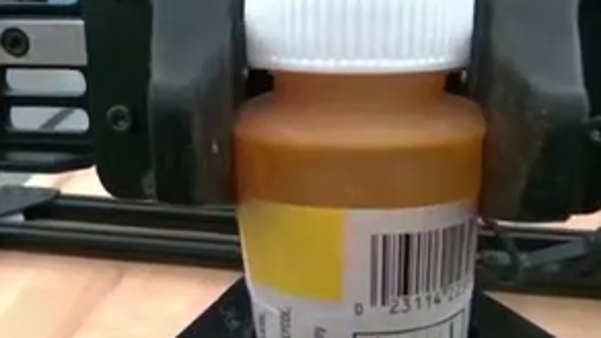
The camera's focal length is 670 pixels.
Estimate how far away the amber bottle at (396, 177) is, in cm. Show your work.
Physical size: about 2.8 cm
Edges: (237, 177), (482, 177)
Apparent size = 482 - 237 = 245 px
Distance from the camera = focal length * physical size / apparent size = 670 * 2.8 / 245 = 7.7 cm
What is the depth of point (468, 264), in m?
0.08
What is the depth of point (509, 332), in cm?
8.3
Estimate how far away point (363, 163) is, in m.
0.07
